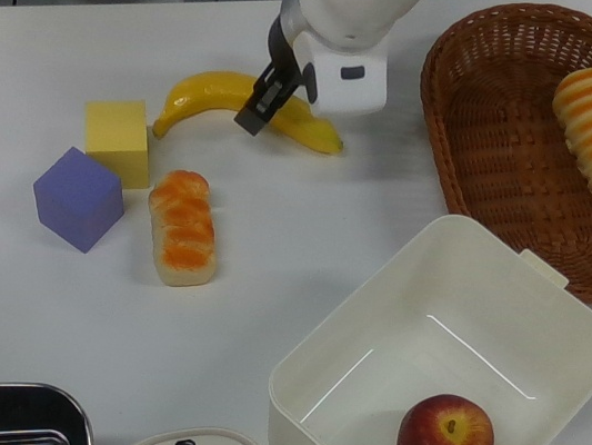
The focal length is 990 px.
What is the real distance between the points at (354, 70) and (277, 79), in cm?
10.7
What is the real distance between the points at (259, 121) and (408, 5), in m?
0.218
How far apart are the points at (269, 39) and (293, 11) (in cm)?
7.7
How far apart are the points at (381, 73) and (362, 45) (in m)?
0.036
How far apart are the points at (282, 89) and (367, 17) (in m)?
0.169
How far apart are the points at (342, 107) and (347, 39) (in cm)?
5.6
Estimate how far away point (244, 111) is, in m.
0.944
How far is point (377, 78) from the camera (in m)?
0.839
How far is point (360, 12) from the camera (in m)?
0.758
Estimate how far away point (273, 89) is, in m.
0.927
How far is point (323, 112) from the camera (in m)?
0.837
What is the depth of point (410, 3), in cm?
75.1
